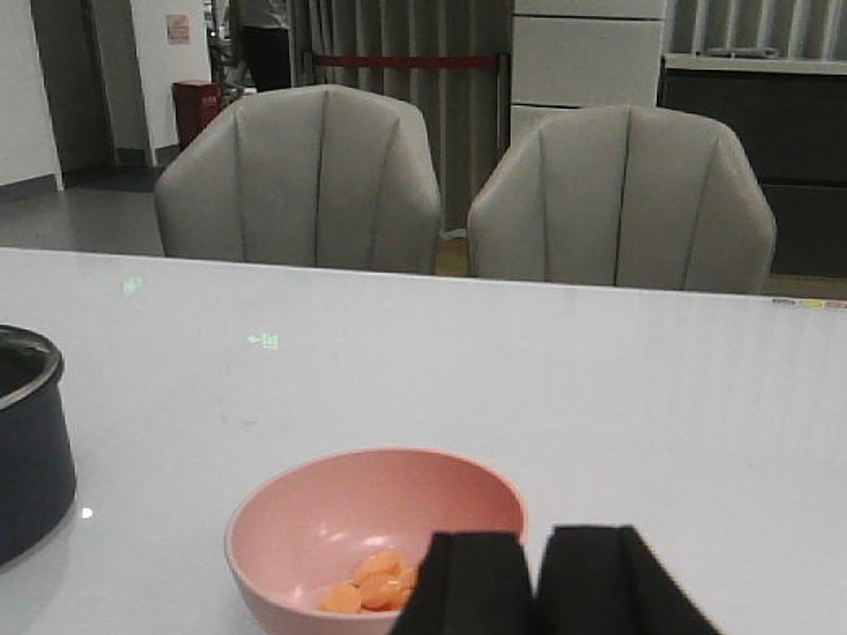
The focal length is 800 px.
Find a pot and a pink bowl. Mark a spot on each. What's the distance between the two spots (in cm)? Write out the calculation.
Pot: pixel (38, 475), depth ≈ 42.5 cm
Pink bowl: pixel (298, 536), depth ≈ 40.1 cm
Gap in the image plane ≈ 14.6 cm
Depth gap = 42.5 − 40.1 = 2.4 cm
Distance = √(gap in the image plane² + depth gap²) = √(14.6² + 2.4²) = 14.8 cm
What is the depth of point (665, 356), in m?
0.729
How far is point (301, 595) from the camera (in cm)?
39.1
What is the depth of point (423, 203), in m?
1.303
